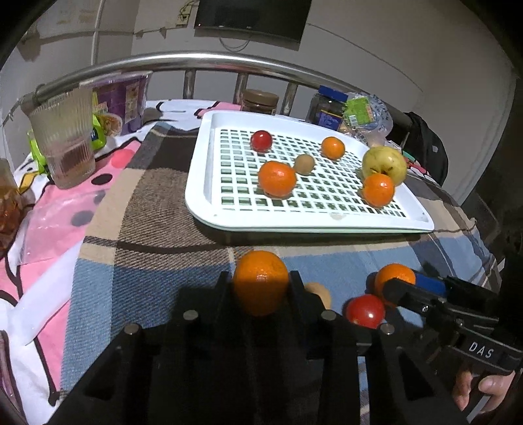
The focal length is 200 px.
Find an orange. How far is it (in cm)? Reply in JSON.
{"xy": [261, 294], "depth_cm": 10.2}
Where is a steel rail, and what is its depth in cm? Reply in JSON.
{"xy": [183, 60], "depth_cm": 35.5}
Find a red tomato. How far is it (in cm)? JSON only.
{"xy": [365, 311], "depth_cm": 11.5}
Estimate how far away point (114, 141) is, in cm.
21.7
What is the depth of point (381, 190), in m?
0.206
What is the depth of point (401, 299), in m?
0.110
